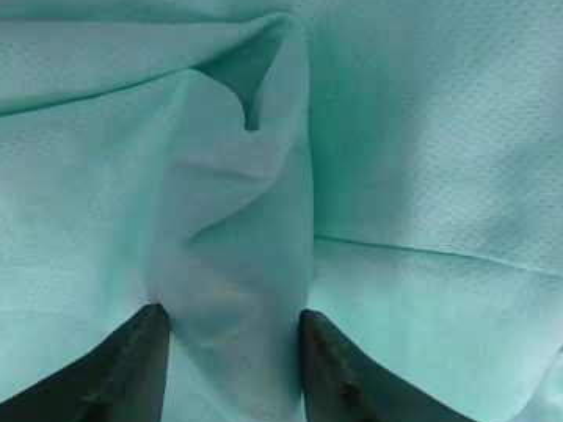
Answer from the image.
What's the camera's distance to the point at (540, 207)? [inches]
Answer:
around 5.2 inches
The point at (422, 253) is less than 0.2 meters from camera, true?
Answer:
yes
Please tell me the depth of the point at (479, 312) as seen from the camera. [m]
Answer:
around 0.148 meters
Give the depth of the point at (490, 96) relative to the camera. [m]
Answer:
around 0.124 meters
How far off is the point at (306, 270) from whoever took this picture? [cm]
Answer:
around 14.2 centimeters
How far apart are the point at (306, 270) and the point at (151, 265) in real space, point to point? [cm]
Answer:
around 3.6 centimeters
